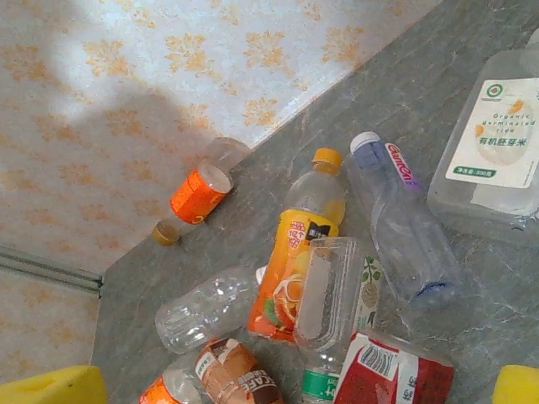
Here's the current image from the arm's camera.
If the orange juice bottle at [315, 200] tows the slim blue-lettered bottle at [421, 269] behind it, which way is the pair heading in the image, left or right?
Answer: left
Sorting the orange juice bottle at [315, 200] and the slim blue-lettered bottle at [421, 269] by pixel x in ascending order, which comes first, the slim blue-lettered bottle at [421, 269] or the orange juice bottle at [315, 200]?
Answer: the orange juice bottle
